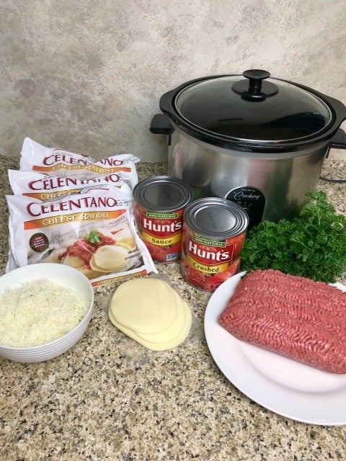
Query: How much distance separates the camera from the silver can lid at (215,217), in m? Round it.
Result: 0.97 metres
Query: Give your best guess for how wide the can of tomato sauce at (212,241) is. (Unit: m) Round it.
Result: 0.10 metres
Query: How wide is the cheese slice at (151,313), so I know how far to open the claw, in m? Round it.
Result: 0.10 metres
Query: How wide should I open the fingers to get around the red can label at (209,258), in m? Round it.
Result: 0.10 metres
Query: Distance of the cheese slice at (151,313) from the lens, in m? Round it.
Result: 0.92 metres
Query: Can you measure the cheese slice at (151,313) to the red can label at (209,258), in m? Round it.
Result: 0.13 metres
